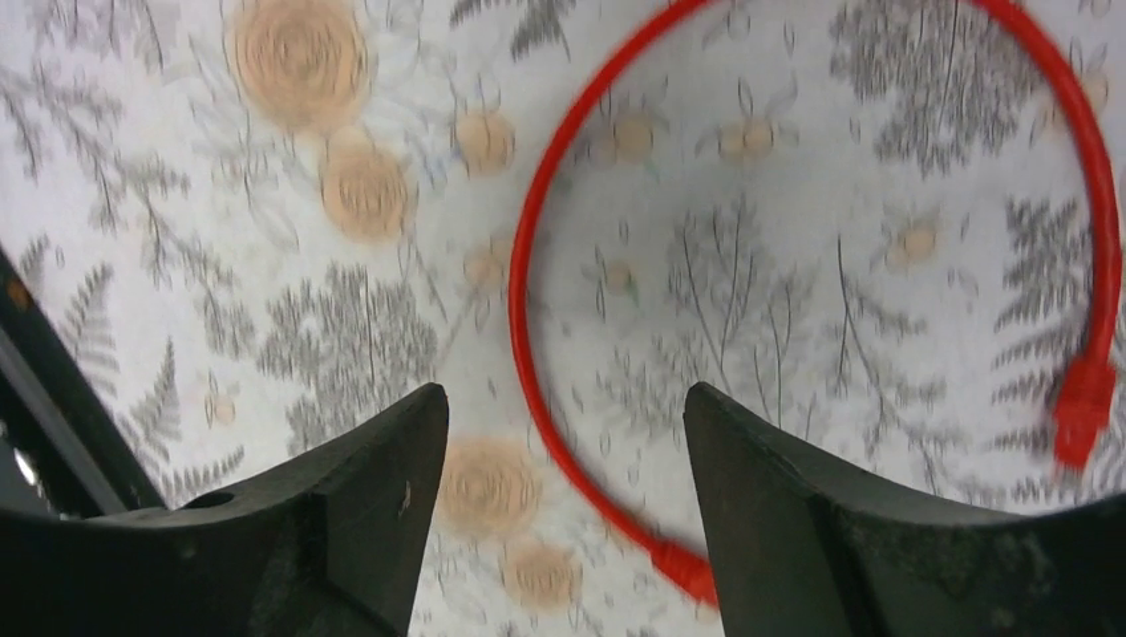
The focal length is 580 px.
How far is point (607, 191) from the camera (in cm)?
17.3
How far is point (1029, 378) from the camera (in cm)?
18.8
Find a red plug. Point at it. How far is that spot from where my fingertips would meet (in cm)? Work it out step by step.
Where the fingertips would meet: at (565, 395), depth ≈ 14.9 cm
Red plug: at (1085, 398), depth ≈ 17.9 cm
Forward = object depth − fingertip depth = 17.9 − 14.9 = 3.0 cm
Right of the fingertips ≈ 16.4 cm
Down from the fingertips ≈ 0.5 cm
Straight-line distance = √(forward² + right² + down²) = √(3.0² + 16.4² + 0.5²) = 16.7 cm
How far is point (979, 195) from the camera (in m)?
0.172
